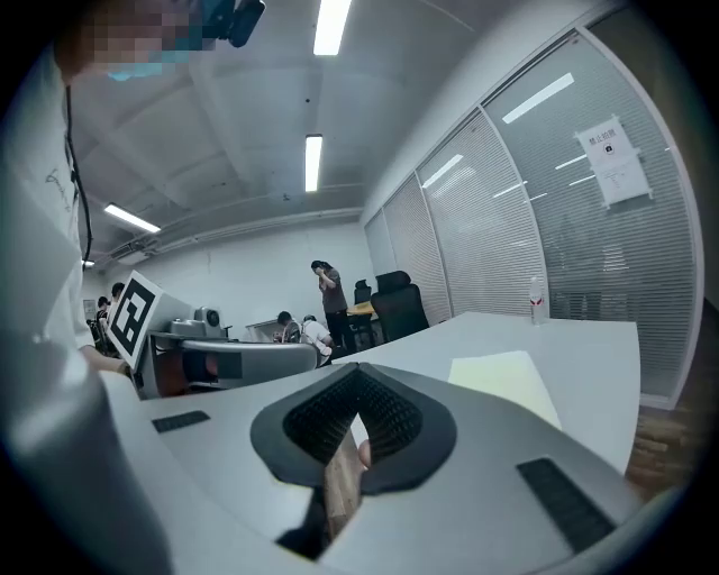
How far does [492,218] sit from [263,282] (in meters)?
3.901

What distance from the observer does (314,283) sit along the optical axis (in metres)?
3.605

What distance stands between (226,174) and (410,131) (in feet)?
10.814

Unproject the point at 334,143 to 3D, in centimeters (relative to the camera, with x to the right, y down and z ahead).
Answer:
(-47.7, -239.7, 237.8)

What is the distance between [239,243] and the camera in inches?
128.21

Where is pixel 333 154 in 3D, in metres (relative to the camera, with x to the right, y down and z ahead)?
(-0.532, -2.365, 2.630)

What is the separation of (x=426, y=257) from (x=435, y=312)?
746 mm

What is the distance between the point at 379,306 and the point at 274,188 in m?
3.594

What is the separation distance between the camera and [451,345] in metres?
0.708

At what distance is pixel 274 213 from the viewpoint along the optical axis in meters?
3.356

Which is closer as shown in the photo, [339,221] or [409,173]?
[409,173]

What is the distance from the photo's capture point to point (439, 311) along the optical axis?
2065 mm

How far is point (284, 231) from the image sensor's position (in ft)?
11.642

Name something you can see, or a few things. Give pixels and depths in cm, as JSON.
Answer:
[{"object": "folder", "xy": [507, 377], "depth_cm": 31.3}]

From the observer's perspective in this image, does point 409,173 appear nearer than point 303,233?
Yes

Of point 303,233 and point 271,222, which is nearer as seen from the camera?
point 271,222

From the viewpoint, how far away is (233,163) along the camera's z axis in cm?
218.9

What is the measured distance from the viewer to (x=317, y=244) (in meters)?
3.717
